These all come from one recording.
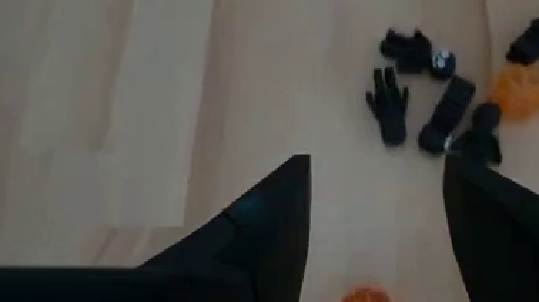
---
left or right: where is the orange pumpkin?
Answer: Right
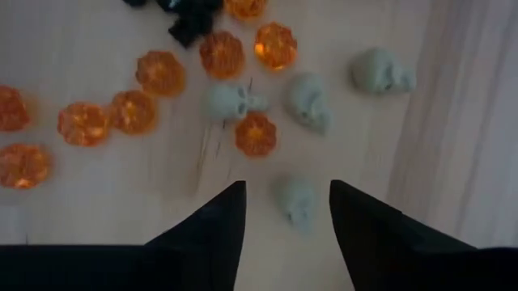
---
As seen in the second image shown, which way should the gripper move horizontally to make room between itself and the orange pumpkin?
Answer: Right
